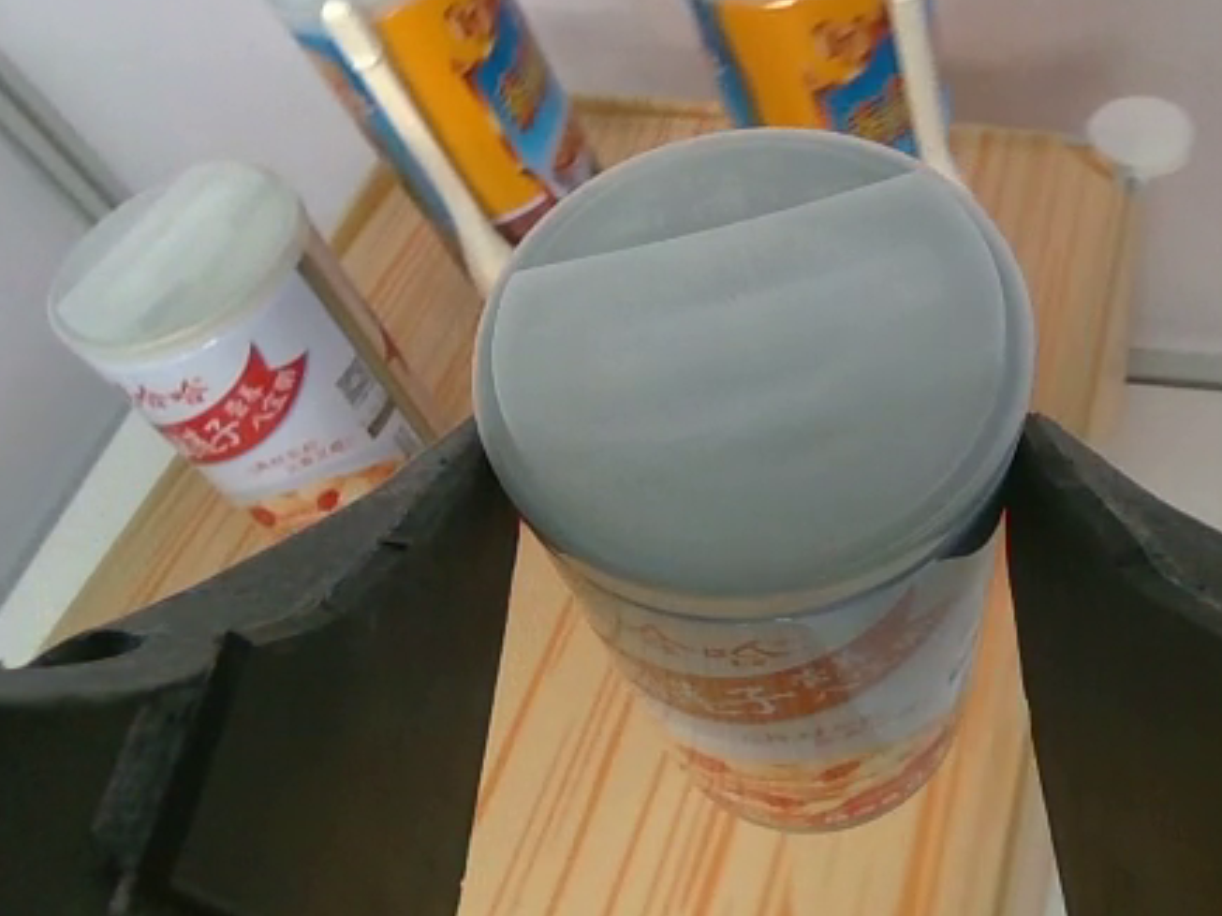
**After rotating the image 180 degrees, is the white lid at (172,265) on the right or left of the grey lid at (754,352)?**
right

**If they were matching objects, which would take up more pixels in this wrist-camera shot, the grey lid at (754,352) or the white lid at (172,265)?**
the grey lid

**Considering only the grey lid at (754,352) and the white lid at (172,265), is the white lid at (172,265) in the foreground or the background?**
the background

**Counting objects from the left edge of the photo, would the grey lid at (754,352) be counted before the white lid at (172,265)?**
no

